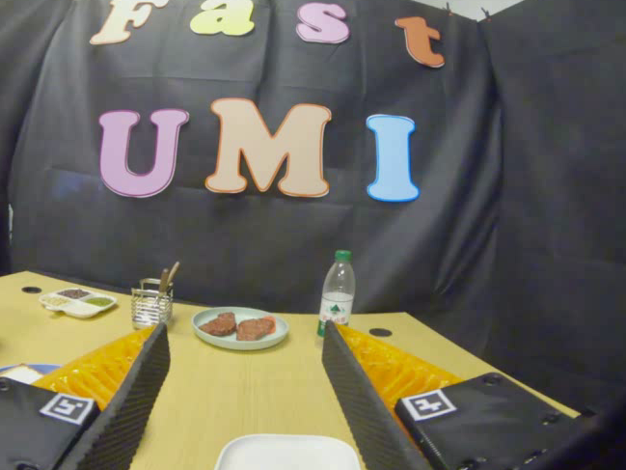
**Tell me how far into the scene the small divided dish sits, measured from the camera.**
Around 59.4 cm.

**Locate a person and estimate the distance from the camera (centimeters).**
The camera can't see the person from here.

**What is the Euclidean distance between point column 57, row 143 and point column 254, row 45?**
About 79.3 cm, straight-line.

